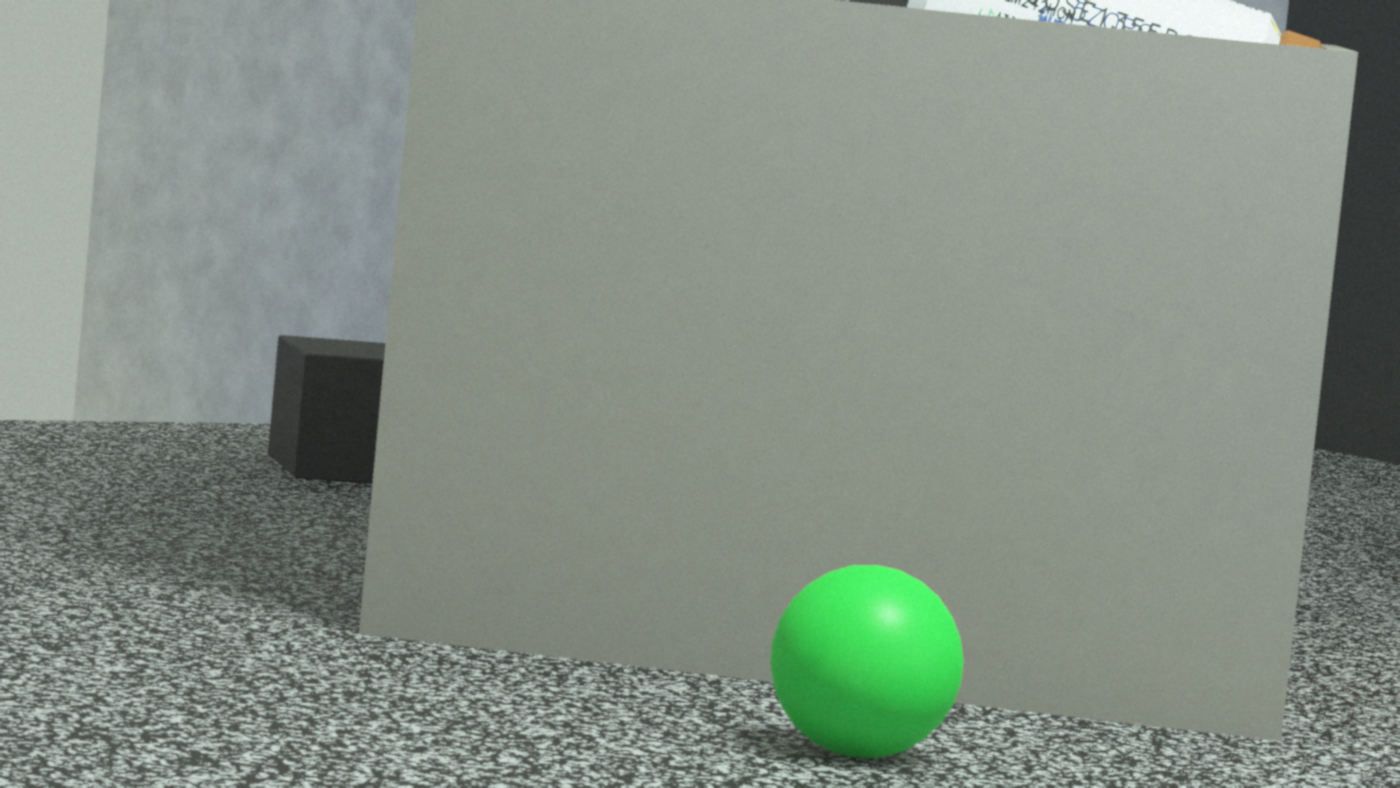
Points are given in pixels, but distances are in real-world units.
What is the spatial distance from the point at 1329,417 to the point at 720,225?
1.059 meters

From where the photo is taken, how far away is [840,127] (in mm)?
1450

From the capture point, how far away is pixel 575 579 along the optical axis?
147.3 centimetres

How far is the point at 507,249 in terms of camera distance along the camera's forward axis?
1.466 m

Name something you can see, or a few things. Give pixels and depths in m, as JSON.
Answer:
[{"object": "ball", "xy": [866, 661], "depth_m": 1.311}]

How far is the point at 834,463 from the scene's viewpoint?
1.459 metres

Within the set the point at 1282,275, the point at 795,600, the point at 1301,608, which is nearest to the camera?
the point at 795,600

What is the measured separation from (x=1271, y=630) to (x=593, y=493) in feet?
0.727

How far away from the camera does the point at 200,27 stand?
683.6cm

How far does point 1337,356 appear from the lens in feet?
8.058

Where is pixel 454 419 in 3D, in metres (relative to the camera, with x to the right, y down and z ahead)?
(-0.080, 0.008, 1.473)

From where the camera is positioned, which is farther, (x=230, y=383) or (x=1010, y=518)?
(x=230, y=383)

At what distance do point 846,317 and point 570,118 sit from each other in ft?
0.359

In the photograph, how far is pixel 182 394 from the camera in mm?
6866

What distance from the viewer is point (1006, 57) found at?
56.77 inches

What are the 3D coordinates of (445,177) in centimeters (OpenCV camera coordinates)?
(-8.2, -7.0, 146.7)

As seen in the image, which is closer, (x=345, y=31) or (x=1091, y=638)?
(x=1091, y=638)

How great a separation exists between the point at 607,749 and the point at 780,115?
243 mm
